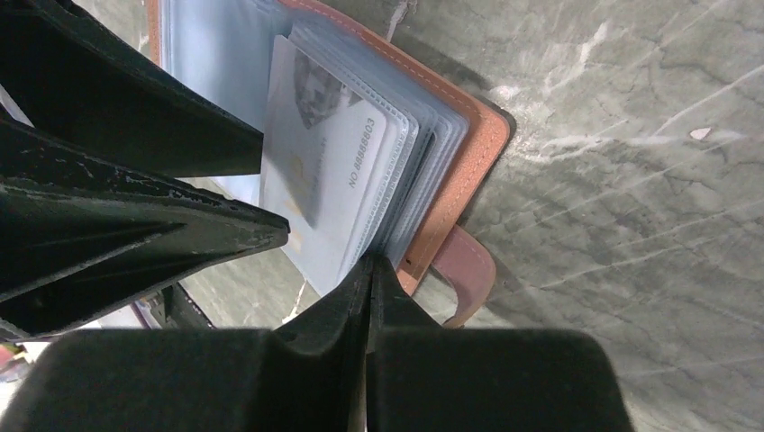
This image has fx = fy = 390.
Q1. In the image, should the white VIP credit card move up or down to reach the wallet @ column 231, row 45?
(a) down
(b) up
A1. b

Q2. Is it true that advancing the gripper 0.81 cm would make its fingertips overshoot the white VIP credit card?
(a) Yes
(b) No
A2. b

Q3. gripper left of the wallet?
(a) No
(b) Yes
A3. a

Q4. Seen in this image, does the card holder @ column 444, row 247 lie right or left of the gripper?
(a) right
(b) left
A4. a

Q5. The card holder @ column 444, row 247 is the destination. Which way should the white VIP credit card be pushed: left or right?
(a) right
(b) left
A5. a

Q6. in the photo, does the white VIP credit card have to go down or up to get to the card holder @ column 444, row 247?
(a) up
(b) down
A6. b

Q7. If the gripper travels 10 cm the way it's pointing, do its fingertips pass the point level with the wallet?
(a) Yes
(b) No
A7. a

